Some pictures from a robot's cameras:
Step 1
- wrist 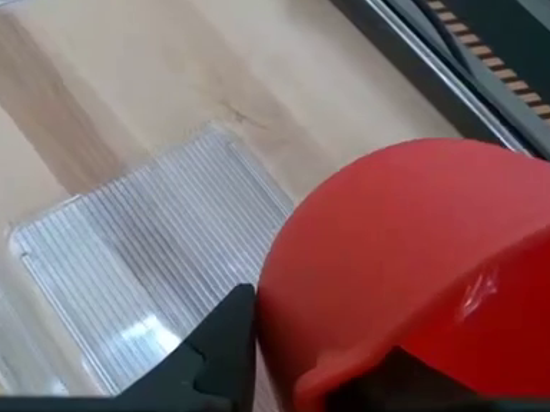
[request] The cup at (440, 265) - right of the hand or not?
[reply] Yes.
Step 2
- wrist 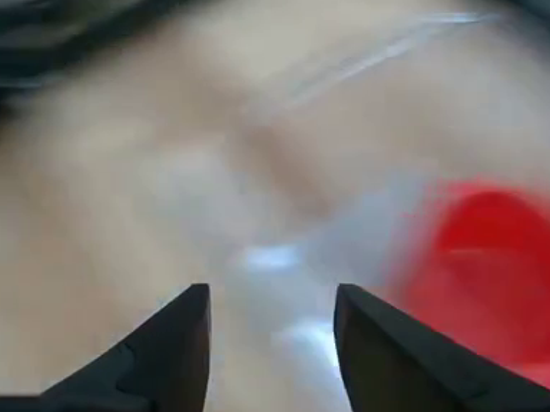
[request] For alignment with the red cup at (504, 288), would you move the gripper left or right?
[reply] Right.
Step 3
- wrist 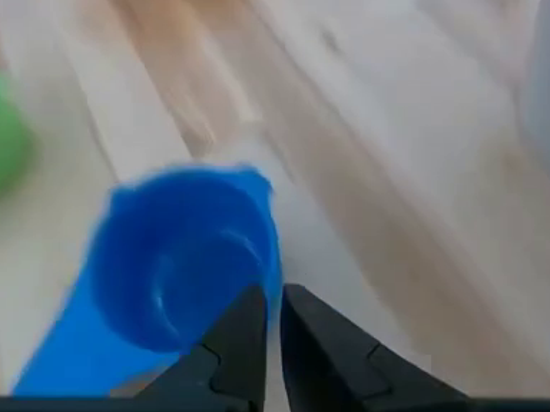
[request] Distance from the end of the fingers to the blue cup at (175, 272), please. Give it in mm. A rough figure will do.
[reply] About 113 millimeters.
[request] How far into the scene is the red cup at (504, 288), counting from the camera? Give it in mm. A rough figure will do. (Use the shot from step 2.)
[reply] About 248 millimeters.
